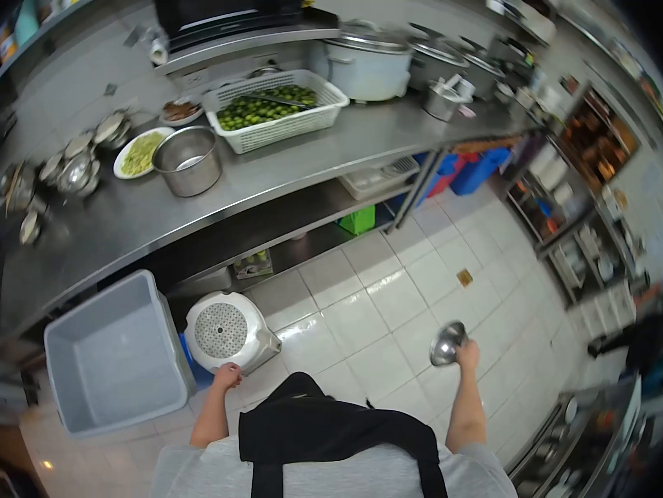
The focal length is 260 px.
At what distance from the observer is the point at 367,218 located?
1391mm

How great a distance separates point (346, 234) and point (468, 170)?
1009mm

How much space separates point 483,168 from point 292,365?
1781mm

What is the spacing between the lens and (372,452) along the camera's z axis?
198 mm

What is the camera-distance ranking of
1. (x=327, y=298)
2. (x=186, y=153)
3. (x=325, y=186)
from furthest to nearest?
(x=327, y=298) > (x=325, y=186) > (x=186, y=153)

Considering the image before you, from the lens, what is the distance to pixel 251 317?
877 millimetres

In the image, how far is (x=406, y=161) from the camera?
117.3cm

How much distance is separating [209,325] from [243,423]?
726 millimetres

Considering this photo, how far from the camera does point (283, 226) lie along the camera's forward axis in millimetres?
1012

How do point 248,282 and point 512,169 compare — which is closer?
point 248,282

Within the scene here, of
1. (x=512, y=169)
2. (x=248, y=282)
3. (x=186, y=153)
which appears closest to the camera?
(x=186, y=153)

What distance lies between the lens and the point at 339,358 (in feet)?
3.992

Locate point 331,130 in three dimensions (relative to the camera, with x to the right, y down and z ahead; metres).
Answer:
(0.003, -0.423, 0.839)

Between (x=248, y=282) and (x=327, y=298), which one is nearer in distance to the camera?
(x=248, y=282)

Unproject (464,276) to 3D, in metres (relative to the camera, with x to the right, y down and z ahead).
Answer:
(0.894, 0.177, 1.538)

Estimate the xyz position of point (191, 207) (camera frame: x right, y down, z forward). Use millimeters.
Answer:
(-384, -117, 624)

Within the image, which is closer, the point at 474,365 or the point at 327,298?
the point at 474,365

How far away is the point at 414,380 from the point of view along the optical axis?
1209 mm

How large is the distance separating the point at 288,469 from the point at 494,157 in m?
1.945

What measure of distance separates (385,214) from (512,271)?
1090 millimetres

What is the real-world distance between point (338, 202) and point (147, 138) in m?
0.831

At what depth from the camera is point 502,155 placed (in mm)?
1461

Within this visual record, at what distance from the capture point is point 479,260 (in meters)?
1.593
